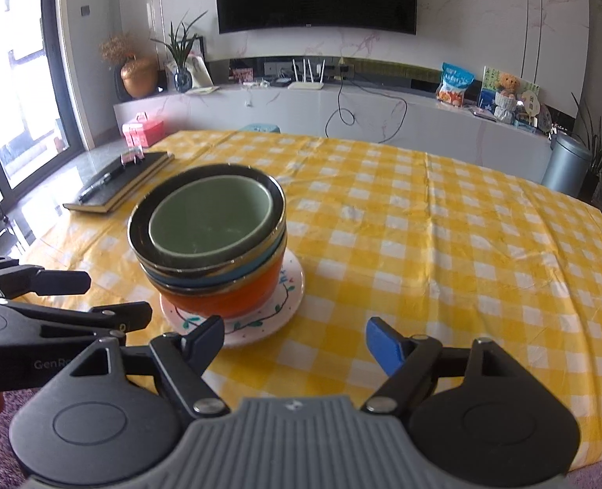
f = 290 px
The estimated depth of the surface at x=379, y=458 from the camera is 0.04 m.
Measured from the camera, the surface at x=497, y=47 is 1.12 m away.
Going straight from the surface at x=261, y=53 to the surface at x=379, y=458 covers 2.08 m.
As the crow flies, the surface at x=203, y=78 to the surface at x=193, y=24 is 0.45 m.
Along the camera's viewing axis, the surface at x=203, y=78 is 1.74 m out.
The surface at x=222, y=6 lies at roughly 1.37 m from the camera.
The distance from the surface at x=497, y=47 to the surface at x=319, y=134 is 1.27 m.
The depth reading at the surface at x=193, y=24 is 1.54 m.
